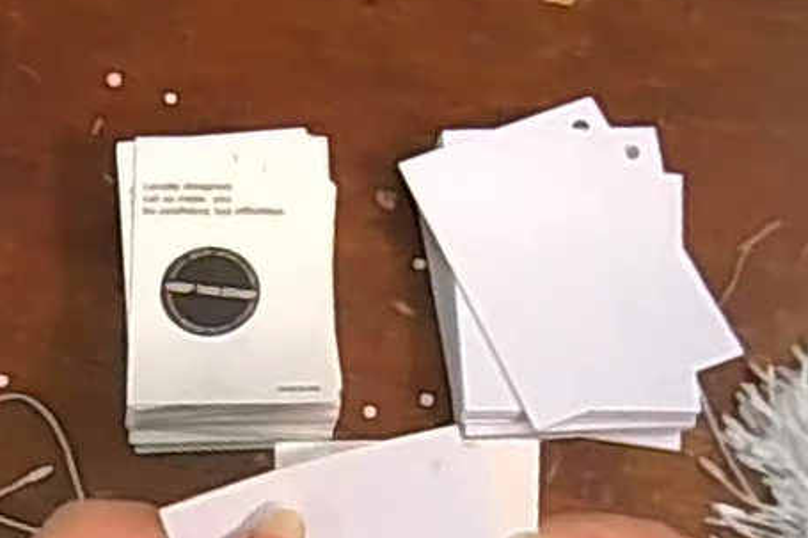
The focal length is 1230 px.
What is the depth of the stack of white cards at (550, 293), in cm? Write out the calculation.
Endpoints: (546, 111), (674, 445)
Physical size ~ 11.5 cm
Size in pixels = sqrt((674 - 546)**2 + (445 - 111)**2) = 358 px
Depth = focal length * physical size / size in pixels = 1230 * 11.5 / 358 = 39.5 cm
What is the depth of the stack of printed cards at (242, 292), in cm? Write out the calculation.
Endpoints: (228, 132), (228, 451)
Physical size ~ 10.0 cm
Size in pixels = 451 - 132 = 319 px
Depth = focal length * physical size / size in pixels = 1230 * 10.0 / 319 = 38.6 cm
